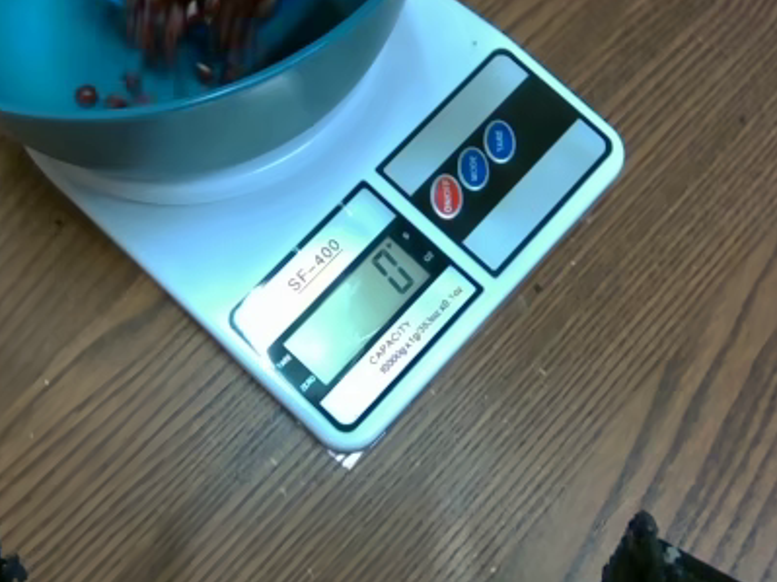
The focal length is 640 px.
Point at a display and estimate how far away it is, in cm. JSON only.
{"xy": [388, 277], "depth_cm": 21.2}
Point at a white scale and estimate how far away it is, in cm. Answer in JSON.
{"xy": [341, 252], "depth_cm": 21.3}
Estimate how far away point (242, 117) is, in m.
0.15
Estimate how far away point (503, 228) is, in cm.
21.6
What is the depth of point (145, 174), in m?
0.19
